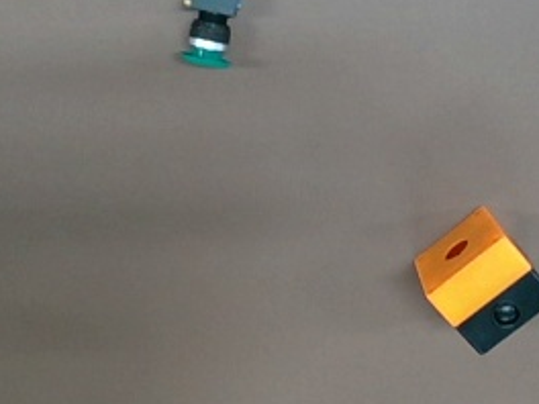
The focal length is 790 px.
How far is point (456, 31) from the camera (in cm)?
58.5
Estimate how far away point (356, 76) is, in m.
0.60
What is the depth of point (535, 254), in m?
0.64
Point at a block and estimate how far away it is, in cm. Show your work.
Pixel: (484, 286)
Edge pixels: (443, 235), (517, 328)
Apparent size = √((517 - 443)² + (328 - 235)²) = 119 px
True size ≈ 9.2 cm
Distance from the camera = focal length × true size / apparent size = 790 × 9.2 / 119 = 61.1 cm
